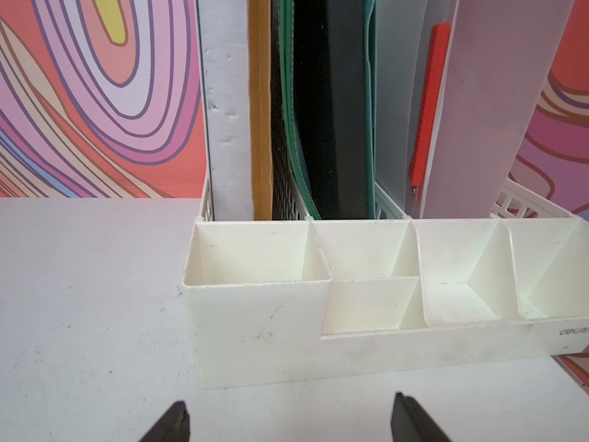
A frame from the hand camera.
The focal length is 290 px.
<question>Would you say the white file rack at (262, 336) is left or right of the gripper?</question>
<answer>Left.</answer>
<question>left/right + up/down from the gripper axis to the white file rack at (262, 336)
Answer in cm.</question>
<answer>Left: 2.0 cm / down: 4.3 cm.</answer>
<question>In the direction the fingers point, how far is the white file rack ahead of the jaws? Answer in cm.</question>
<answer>~8.3 cm.</answer>
